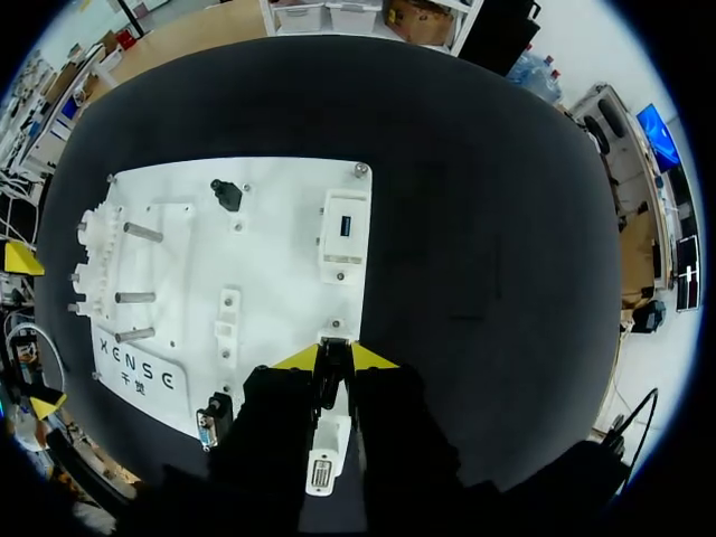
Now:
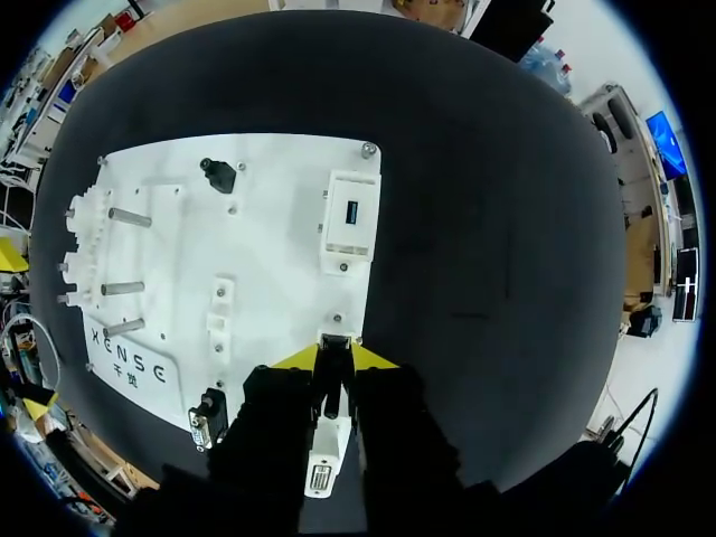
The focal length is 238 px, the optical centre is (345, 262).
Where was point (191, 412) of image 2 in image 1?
[199, 413]
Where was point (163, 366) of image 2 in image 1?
[172, 373]
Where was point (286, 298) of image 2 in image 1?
[289, 306]
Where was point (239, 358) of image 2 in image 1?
[245, 364]
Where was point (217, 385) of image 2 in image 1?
[224, 389]
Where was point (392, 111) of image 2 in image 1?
[382, 132]
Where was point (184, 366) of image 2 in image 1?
[192, 372]
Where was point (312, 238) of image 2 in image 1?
[311, 251]
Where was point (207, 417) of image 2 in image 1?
[214, 418]
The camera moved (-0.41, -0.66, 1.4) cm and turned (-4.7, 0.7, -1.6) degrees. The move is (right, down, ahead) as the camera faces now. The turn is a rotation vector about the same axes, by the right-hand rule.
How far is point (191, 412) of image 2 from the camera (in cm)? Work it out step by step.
Match in image 1: (199, 413)
Lens distortion: too large to triangulate
Depth ≈ 10.1 cm
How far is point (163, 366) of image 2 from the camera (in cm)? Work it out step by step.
Match in image 1: (172, 373)
Lens distortion: too large to triangulate
Depth ≈ 13.6 cm
